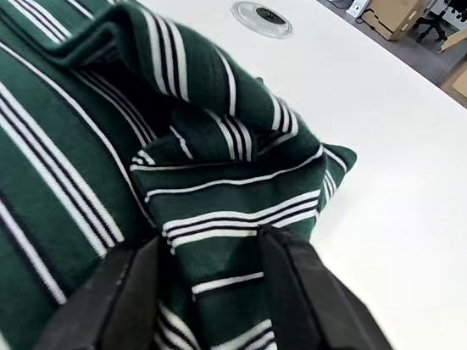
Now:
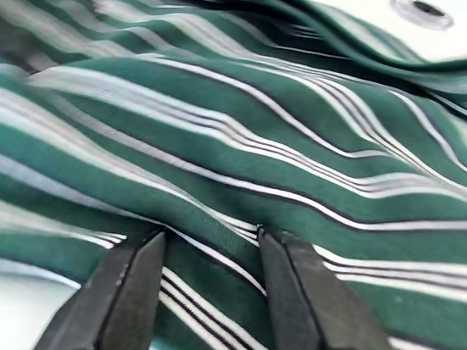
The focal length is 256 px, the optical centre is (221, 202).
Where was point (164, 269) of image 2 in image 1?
moved
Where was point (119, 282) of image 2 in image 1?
on the gripper
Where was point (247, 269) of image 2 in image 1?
moved
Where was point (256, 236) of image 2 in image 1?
moved
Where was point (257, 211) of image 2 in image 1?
moved
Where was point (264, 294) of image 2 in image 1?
moved
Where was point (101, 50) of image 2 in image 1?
out of view
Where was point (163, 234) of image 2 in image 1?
on the gripper
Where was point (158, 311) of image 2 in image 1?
moved
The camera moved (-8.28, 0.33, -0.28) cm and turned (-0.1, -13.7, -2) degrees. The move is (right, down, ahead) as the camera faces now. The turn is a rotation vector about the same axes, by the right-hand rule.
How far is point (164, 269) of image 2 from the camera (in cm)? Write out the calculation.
In image 1: it moved, so can't triangulate
Depth by eye: about 9.0 cm
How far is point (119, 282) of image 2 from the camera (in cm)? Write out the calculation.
In image 1: it moves with the camera, so can't triangulate
Depth by eye: about 6.4 cm
